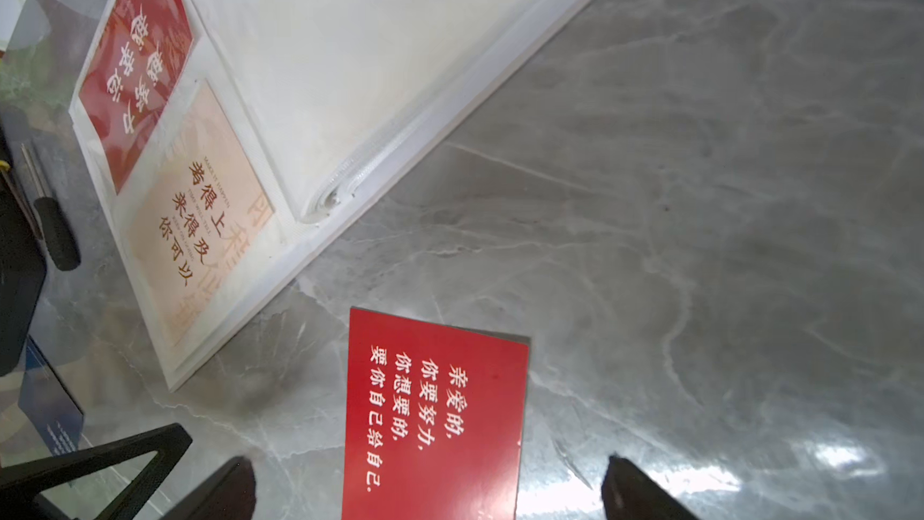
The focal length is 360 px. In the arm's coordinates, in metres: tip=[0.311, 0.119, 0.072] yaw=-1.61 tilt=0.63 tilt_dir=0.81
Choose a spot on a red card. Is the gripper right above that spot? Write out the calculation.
Red card: at (430, 468)
Spot straight below the gripper: (504, 391)
Offset right in the image ≈ -0.035 m
Offset up in the image ≈ -0.042 m
Image right, in the arm's axes = (cos(yaw), sin(yaw)) = (cos(-1.61), sin(-1.61)) = (-0.039, -0.999)
Image up, in the arm's axes = (-sin(yaw), cos(yaw)) = (0.999, -0.039)
Move = offset right · image right + offset up · image up = -0.035 · (-0.039, -0.999) + (-0.042) · (0.999, -0.039) = (-0.041, 0.037) m
Goal = tip + move = (0.311, 0.119) + (-0.041, 0.037) = (0.270, 0.156) m
Length of the move = √((-0.041)² + 0.037²) = 0.055 m
Lined up (within 0.02 m)? 0.055 ≥ 0.02, so no
